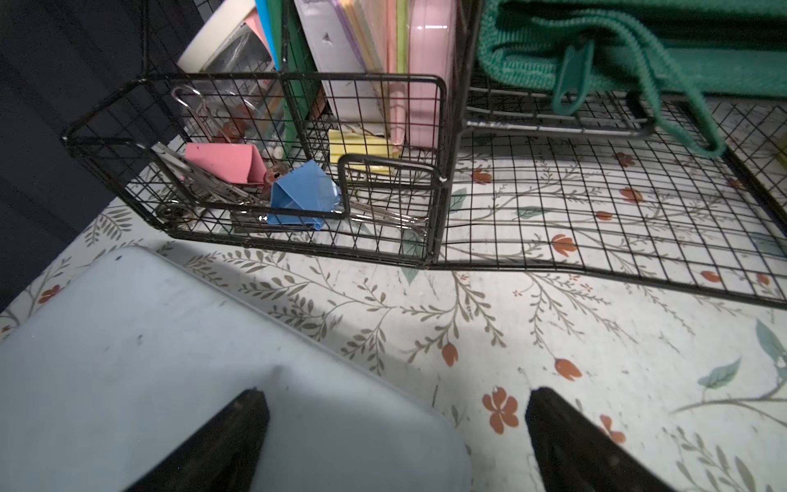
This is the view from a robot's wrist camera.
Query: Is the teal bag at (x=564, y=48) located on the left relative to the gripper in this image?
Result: No
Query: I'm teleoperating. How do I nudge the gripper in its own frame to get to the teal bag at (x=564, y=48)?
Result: Right: 5.9 centimeters, up: 10.2 centimeters and forward: 5.0 centimeters
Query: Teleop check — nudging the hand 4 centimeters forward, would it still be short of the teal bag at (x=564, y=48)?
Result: Yes
